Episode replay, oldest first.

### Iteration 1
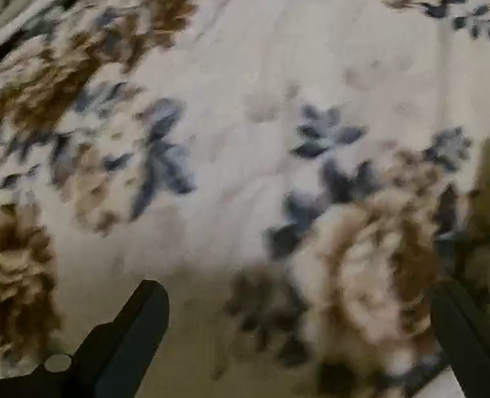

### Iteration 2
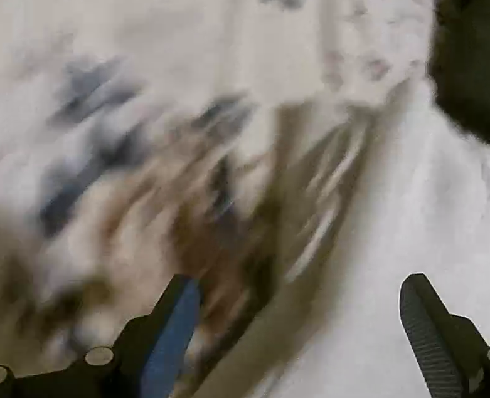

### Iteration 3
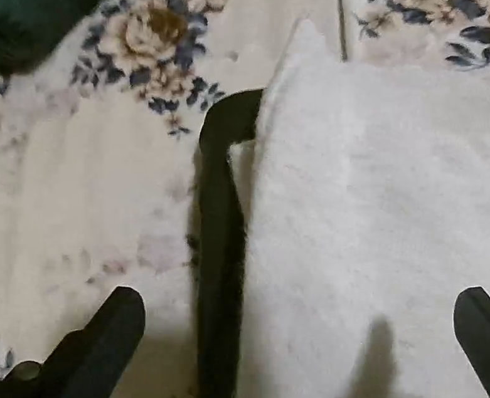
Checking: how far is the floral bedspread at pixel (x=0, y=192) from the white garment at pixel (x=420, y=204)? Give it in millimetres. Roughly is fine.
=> Around 340 mm
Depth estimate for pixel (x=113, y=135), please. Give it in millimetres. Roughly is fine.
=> Around 315 mm
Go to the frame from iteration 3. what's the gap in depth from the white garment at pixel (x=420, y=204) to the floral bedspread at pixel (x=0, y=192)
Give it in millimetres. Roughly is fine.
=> Around 148 mm
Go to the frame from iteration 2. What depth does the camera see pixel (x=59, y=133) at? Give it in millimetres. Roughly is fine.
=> Around 200 mm
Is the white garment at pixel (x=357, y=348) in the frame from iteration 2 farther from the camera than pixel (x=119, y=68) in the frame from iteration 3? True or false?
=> False
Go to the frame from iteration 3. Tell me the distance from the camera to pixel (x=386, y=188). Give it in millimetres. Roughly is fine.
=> Around 159 mm
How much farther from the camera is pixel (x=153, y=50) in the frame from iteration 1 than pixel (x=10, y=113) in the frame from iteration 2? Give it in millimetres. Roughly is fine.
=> 159 mm
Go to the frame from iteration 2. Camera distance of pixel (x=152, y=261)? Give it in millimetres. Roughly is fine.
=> Around 195 mm
